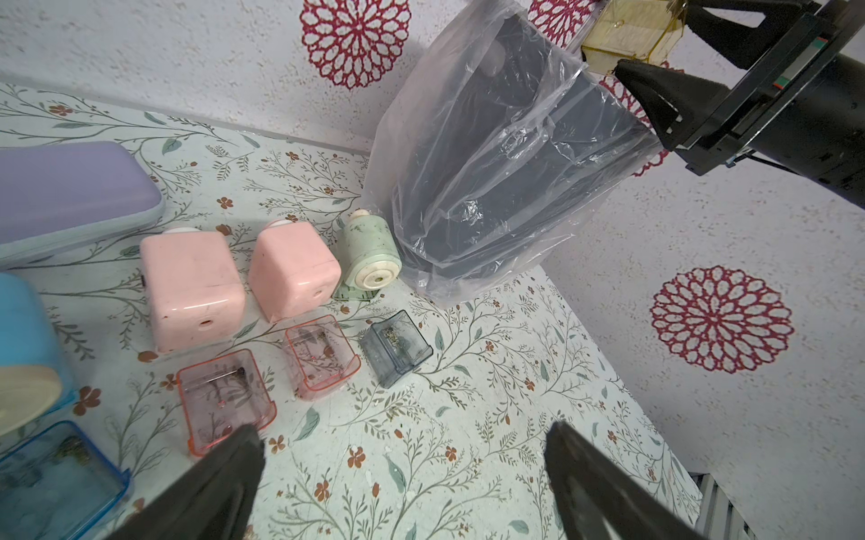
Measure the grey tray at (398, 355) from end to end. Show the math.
Physical size ≈ 6.4 cm
Edge pixels: (374, 322), (409, 372)
Apparent size = √((409 - 374)² + (372 - 322)²) = 61 px
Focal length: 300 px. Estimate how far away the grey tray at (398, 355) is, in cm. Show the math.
Depth = focal length × physical size / apparent size = 300 × 6.4 / 61 = 31.5 cm
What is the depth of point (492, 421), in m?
0.35
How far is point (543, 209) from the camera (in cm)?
29.2
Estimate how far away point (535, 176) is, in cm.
27.3
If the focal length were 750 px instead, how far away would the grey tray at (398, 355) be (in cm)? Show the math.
Depth = focal length × physical size / apparent size = 750 × 6.4 / 61 = 78.7 cm
